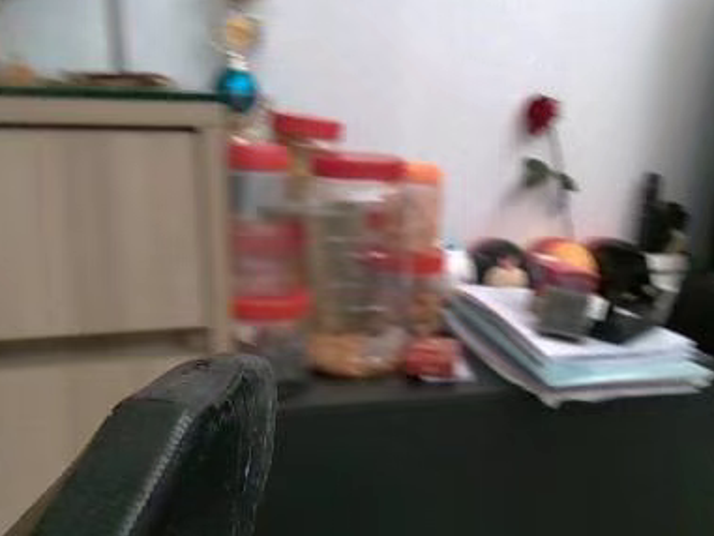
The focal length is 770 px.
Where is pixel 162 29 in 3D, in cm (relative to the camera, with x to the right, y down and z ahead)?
(-25.4, -31.4, 105.8)

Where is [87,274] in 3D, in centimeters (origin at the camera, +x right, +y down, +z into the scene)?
(-19.1, 0.5, 56.8)

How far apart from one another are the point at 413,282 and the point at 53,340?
478mm

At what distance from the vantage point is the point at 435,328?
40.04 inches

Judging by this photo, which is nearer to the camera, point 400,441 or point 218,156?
point 218,156

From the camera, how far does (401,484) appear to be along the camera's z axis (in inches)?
33.32

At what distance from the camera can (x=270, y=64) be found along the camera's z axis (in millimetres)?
1099

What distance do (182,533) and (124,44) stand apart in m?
1.070

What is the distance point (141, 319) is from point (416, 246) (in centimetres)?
46.1

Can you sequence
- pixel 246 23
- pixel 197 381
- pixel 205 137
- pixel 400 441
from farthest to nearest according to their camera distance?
pixel 246 23 → pixel 400 441 → pixel 205 137 → pixel 197 381

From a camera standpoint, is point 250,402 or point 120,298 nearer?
point 250,402

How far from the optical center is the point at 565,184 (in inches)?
48.00

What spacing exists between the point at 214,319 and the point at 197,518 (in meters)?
0.532

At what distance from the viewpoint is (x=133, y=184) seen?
562 mm

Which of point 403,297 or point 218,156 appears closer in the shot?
point 218,156

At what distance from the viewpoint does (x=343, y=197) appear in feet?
2.852

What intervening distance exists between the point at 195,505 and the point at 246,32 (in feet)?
3.376

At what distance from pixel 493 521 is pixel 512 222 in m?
0.520

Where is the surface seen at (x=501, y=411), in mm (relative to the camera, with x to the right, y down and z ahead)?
(165, 164, 855)

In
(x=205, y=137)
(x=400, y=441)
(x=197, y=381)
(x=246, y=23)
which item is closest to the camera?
(x=197, y=381)

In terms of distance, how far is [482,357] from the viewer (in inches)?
37.18

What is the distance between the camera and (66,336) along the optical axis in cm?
57.6

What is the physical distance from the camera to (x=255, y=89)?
1062 mm
